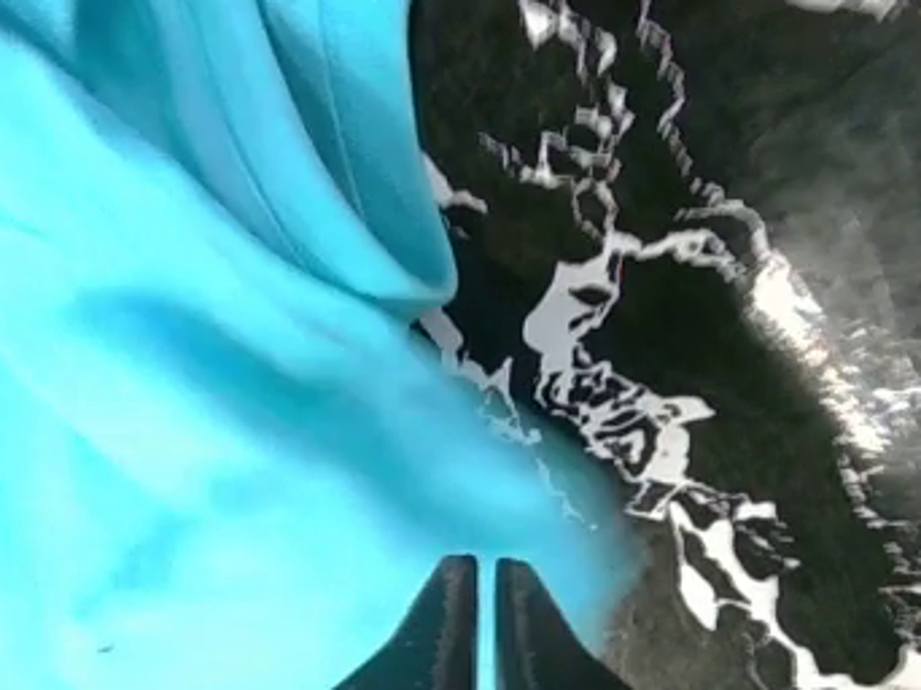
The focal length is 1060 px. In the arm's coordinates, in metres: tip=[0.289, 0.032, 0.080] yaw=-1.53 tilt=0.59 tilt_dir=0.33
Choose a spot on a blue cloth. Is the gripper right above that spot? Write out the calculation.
Blue cloth: at (44, 437)
Where the gripper would land: (555, 431)
Offset right in the picture ≈ -0.103 m
Offset up in the picture ≈ 0.001 m
Picture right, in the arm's axes = (cos(yaw), sin(yaw)) = (cos(-1.53), sin(-1.53)) = (0.041, -0.999)
Picture up, in the arm's axes = (-sin(yaw), cos(yaw)) = (0.999, 0.041)
Move = offset right × picture right + offset up × picture up = -0.103 × (0.041, -0.999) + 0.001 × (0.999, 0.041) = (-0.003, 0.103) m
Goal = tip + move = (0.289, 0.032) + (-0.003, 0.103) = (0.286, 0.135) m
Length of the move = √((-0.003)² + 0.103²) = 0.103 m
Lined up (within 0.02 m)? 0.103 ≥ 0.02, so no
